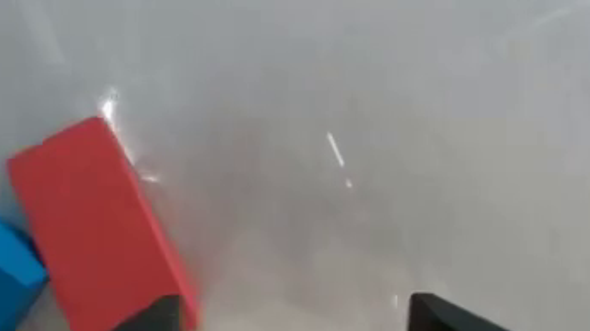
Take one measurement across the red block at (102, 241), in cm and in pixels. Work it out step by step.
Physical span ≈ 2.9 cm
Edges: (47, 266), (154, 218)
Apparent span = √((154 − 47)² + (266 − 218)²) = 117 px
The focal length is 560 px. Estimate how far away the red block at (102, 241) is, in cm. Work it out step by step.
Distance = focal length × physical span / apparent span = 560 × 2.9 / 117 = 13.9 cm
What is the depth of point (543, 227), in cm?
16.6
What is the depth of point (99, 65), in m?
0.151
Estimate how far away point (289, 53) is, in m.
0.155
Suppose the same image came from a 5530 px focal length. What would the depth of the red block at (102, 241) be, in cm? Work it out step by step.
Distance = focal length × physical span / apparent span = 5530 × 2.9 / 117 = 137.1 cm
